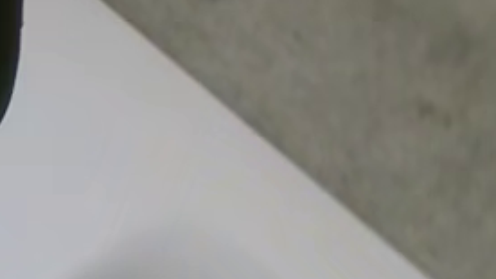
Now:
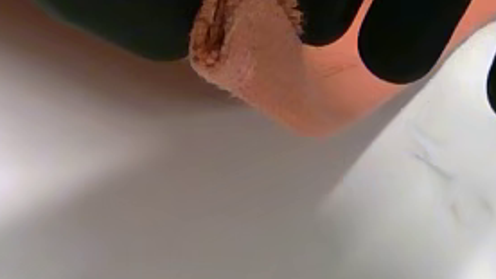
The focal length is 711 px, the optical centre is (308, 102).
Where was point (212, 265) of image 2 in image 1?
out of view
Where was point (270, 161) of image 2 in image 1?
out of view
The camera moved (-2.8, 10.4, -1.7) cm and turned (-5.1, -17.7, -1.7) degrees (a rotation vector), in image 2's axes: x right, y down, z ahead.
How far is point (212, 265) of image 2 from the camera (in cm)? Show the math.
Match in image 1: out of view, so can't triangulate
Depth by eye ≈ 16.9 cm
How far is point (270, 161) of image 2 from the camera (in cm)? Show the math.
Match in image 1: out of view, so can't triangulate
Depth by eye ≈ 20.8 cm
